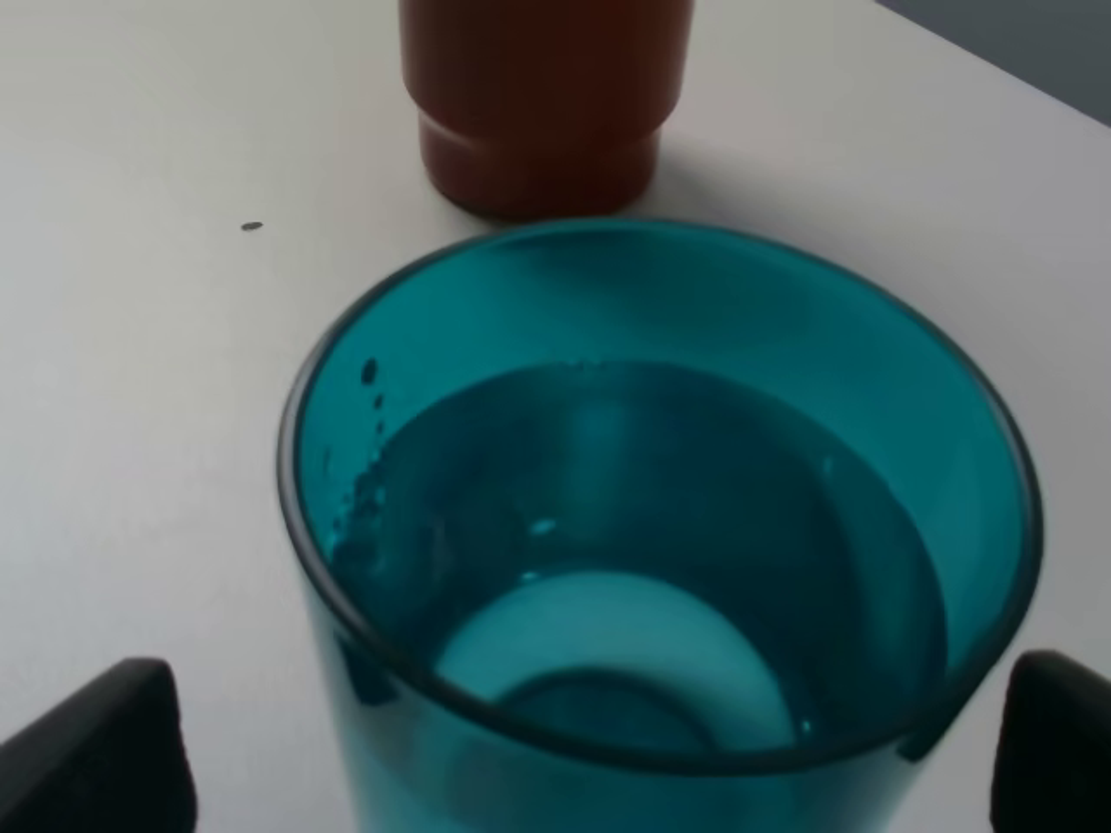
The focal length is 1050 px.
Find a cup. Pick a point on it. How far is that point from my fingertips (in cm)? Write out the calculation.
Where the fingertips would meet: pixel (581, 683), depth ~ 12.0 cm
Cup: pixel (545, 99), depth ~ 26.4 cm
Forward = object depth - fingertip depth = 26.4 - 12.0 = 14.4 cm
Right of the fingertips ~ -0.6 cm
Down from the fingertips ~ -10.9 cm
Distance = sqrt(forward**2 + right**2 + down**2) = sqrt(14.4**2 + (-0.6)**2 + (-10.9)**2) = 18.1 cm
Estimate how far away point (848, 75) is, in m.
0.36
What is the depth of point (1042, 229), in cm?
30.6
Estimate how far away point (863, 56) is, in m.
0.37
